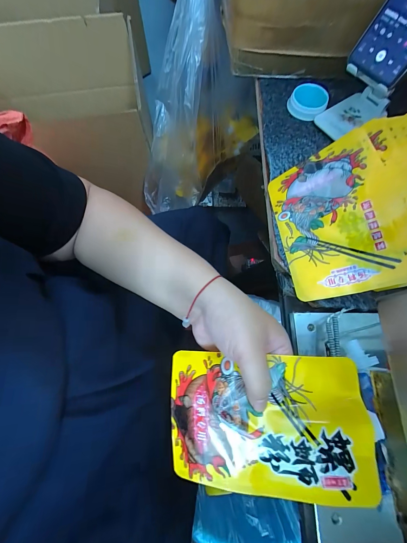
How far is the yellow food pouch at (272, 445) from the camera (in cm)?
22.0
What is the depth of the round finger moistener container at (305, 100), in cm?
38.7
